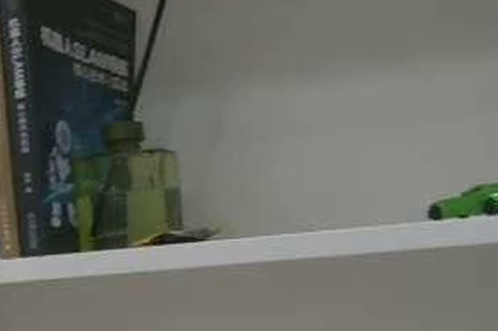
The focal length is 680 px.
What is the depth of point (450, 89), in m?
0.674
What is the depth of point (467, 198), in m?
0.509
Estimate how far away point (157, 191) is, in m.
0.614
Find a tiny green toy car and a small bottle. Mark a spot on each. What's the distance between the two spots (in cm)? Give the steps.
Tiny green toy car: at (486, 200), depth: about 49.5 cm
Small bottle: at (129, 184), depth: about 62.1 cm
Gap across the image: about 27.7 cm
Depth gap = 62.1 - 49.5 = 12.6 cm
Total distance = sqrt(gap across the image^2 + depth gap^2) = sqrt(27.7^2 + 12.6^2) = 30.4 cm
